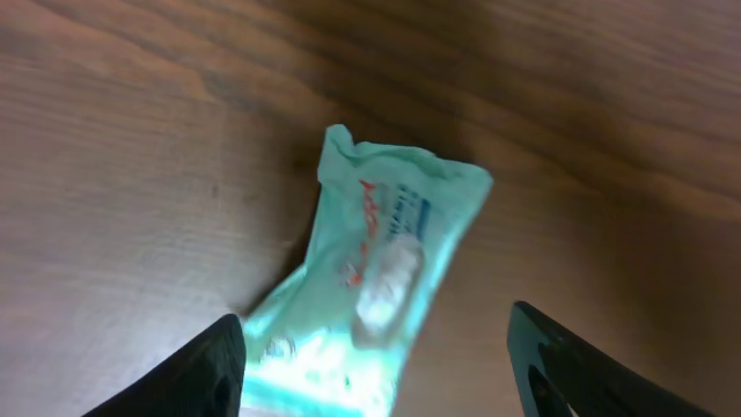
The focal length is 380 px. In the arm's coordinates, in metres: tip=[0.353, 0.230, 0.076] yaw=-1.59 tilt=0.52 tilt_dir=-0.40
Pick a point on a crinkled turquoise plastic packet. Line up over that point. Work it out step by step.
Crinkled turquoise plastic packet: at (332, 328)
Spot straight below the gripper: (341, 306)
Error right in the image ≈ -0.003 m
Error up in the image ≈ -0.008 m
Image right, in the arm's axes = (cos(yaw), sin(yaw)) = (cos(-1.59), sin(-1.59)) = (-0.019, -1.000)
Image up, in the arm's axes = (-sin(yaw), cos(yaw)) = (1.000, -0.019)
Move = error right × image right + error up × image up = -0.003 × (-0.019, -1.000) + (-0.008) × (1.000, -0.019) = (-0.008, 0.003) m
Target = tip + move = (0.353, 0.230) + (-0.008, 0.003) = (0.345, 0.233) m
Length of the move = √((-0.008)² + 0.003²) = 0.009 m
Already lined up (within 0.02 m)? 0.009 < 0.02, so yes
